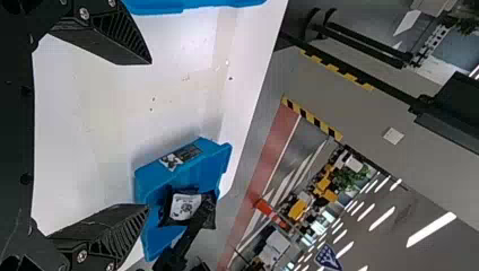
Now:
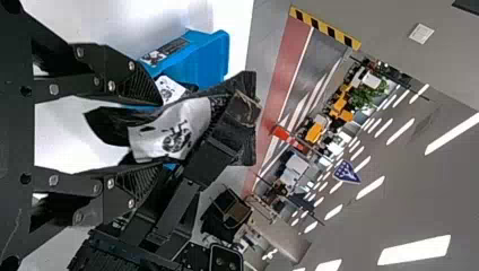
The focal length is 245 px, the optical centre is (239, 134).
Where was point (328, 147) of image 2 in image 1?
[311, 225]
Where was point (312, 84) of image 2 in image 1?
[298, 161]
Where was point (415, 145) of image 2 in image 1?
[396, 234]
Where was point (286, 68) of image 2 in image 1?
[275, 144]
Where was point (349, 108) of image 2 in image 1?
[333, 188]
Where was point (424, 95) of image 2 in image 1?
[402, 185]
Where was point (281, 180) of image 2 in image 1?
[260, 257]
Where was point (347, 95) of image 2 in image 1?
[331, 175]
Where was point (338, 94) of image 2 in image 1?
[322, 173]
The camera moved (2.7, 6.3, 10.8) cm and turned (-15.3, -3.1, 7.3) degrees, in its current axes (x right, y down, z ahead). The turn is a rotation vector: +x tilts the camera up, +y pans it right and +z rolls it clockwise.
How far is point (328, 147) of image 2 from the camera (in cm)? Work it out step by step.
Match in image 1: (311, 225)
Lens distortion: small
Corrected for the turn = (311, 225) rotated by (15.3, 3.1, -7.3) degrees = (328, 147)
Disparity in x = 328 - 328 = 0 px, too small to triangulate
Depth ≈ 866.8 cm
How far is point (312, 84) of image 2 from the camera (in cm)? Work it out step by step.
Match in image 1: (298, 161)
Lens distortion: small
Corrected for the turn = (298, 161) rotated by (15.3, 3.1, -7.3) degrees = (312, 86)
Disparity in y = 86 - 84 = 2 px, too small to triangulate
Depth ≈ 566.1 cm
